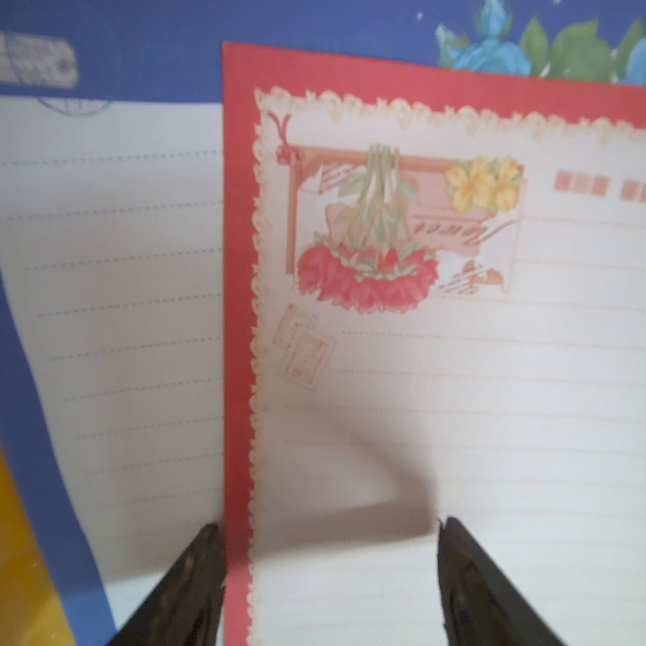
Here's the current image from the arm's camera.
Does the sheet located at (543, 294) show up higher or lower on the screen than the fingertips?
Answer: higher
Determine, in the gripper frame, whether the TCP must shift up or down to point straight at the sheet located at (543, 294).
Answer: up
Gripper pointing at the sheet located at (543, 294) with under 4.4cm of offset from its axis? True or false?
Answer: false
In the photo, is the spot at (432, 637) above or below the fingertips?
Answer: below
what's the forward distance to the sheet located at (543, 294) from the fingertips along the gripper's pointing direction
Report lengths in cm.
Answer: 1.8
